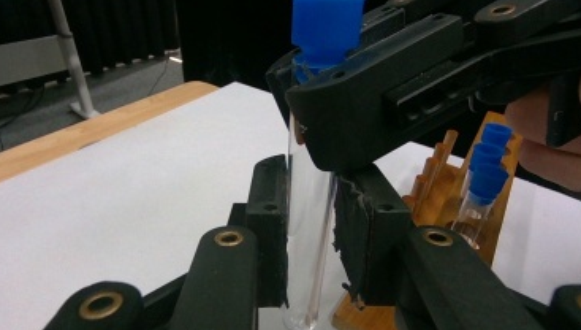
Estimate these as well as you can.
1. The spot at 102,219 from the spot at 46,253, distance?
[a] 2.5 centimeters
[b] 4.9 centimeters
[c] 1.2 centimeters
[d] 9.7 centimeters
b
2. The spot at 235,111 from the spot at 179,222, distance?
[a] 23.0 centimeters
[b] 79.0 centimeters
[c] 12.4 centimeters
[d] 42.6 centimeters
a
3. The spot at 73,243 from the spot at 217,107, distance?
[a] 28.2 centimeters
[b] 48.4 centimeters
a
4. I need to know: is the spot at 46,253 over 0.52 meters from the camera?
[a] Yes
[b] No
b
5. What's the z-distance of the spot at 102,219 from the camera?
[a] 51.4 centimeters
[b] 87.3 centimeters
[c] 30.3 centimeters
c
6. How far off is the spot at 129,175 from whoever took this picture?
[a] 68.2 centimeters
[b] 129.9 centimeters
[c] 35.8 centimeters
c
